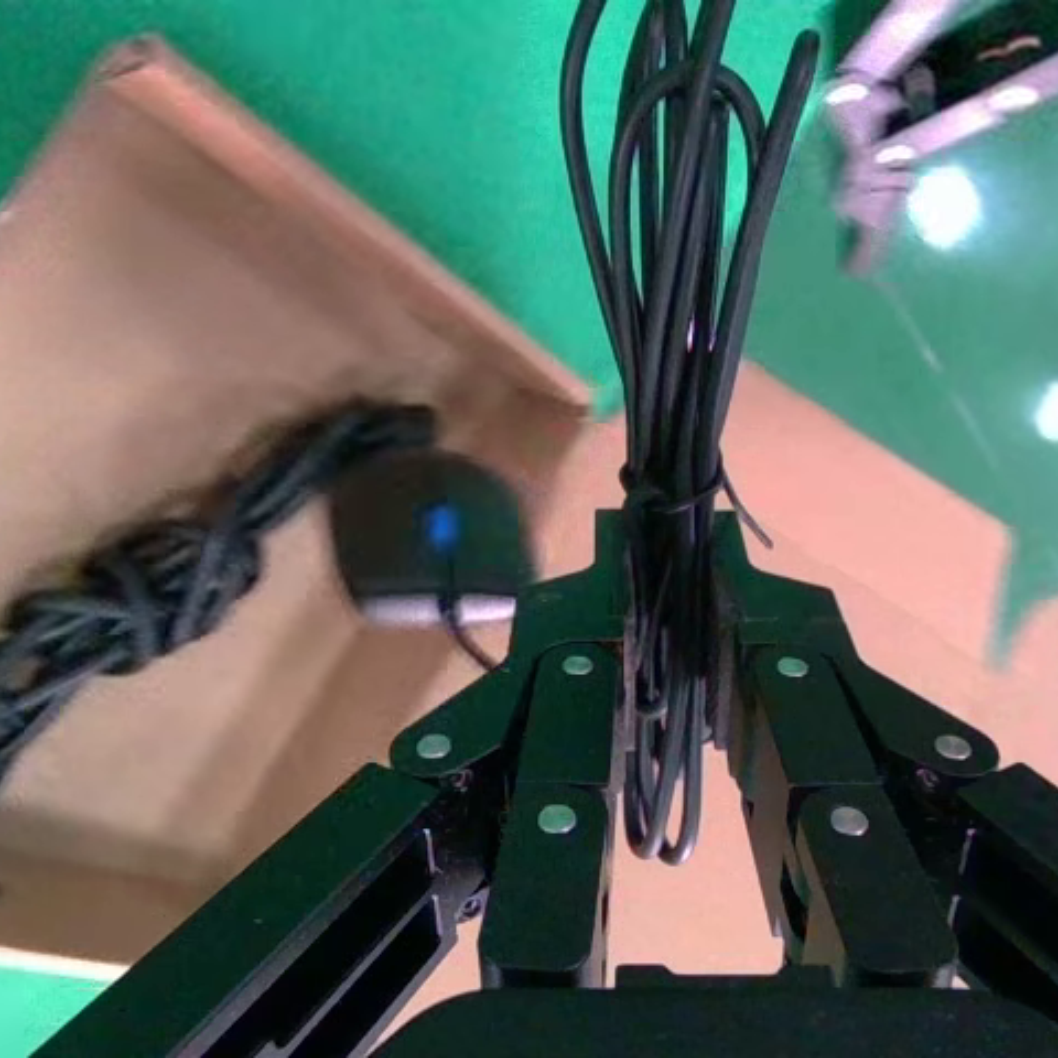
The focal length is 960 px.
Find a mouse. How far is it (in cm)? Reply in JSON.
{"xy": [433, 563], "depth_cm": 29.4}
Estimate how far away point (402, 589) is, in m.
0.294
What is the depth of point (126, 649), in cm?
31.0
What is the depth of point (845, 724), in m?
0.102
